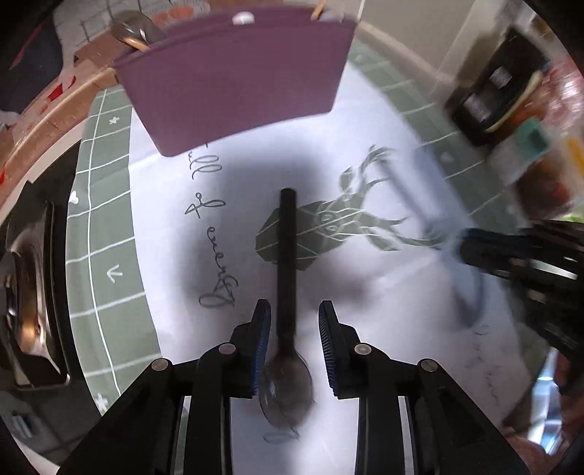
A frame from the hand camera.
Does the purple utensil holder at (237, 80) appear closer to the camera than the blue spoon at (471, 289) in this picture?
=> Yes.
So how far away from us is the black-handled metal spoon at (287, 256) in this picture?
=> ~15.3 cm.
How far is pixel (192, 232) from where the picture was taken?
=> ~15.5 cm.
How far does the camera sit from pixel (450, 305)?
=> ~15.0 cm.
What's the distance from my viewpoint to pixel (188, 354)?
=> ~12.5 cm.
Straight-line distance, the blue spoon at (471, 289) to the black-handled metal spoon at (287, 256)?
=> ~17.1 cm.
